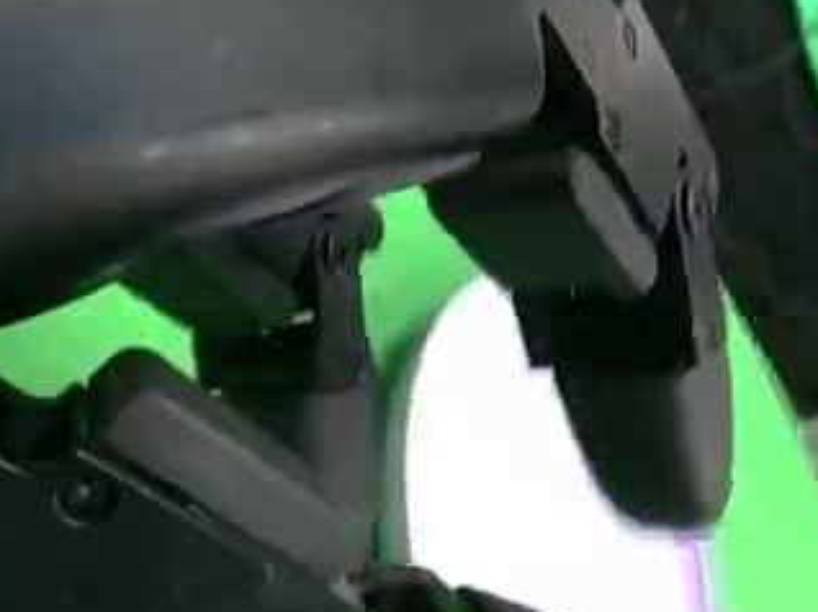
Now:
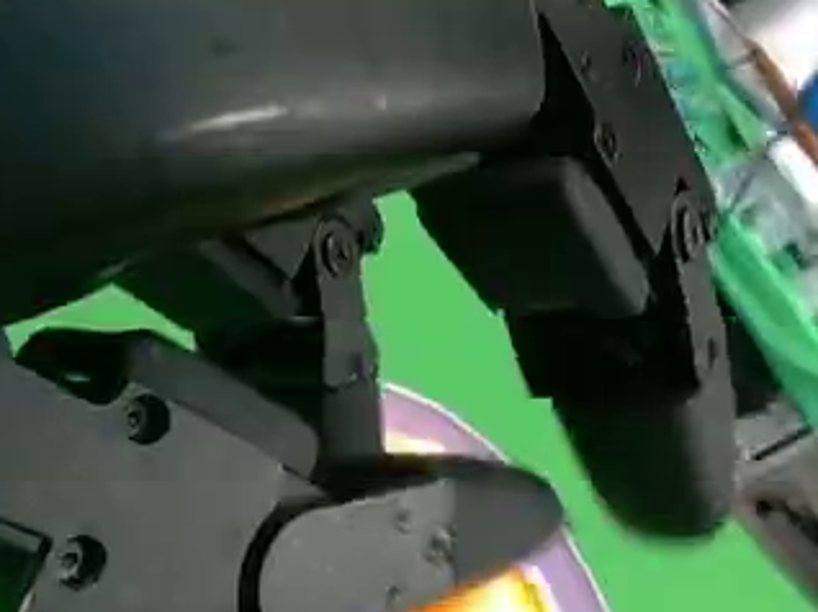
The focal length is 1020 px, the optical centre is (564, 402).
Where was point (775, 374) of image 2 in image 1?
out of view
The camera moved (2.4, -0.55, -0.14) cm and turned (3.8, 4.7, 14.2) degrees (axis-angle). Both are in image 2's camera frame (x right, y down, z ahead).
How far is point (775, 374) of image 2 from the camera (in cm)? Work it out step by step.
Match in image 1: out of view, so can't triangulate
Depth ≈ 104.5 cm
